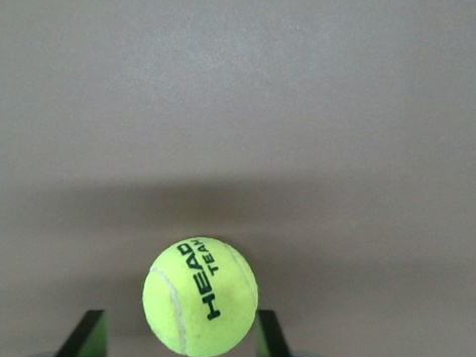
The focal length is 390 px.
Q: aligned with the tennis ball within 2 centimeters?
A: yes
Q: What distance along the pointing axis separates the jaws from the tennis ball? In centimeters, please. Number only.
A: 3.4
